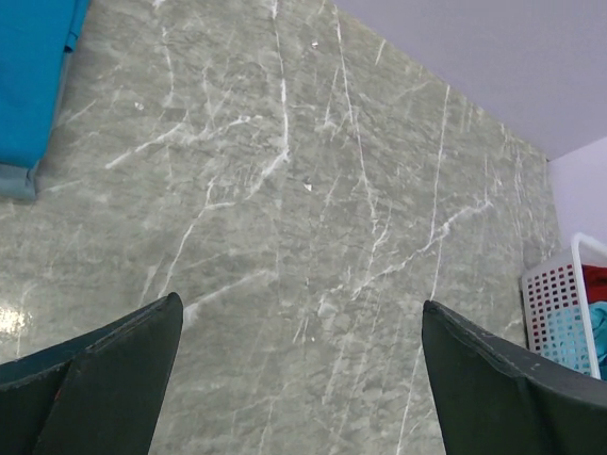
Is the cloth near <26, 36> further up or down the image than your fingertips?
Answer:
up
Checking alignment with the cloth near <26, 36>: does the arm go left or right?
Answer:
left
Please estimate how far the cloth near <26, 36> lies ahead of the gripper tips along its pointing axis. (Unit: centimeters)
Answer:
17.7cm
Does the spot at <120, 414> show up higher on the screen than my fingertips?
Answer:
no
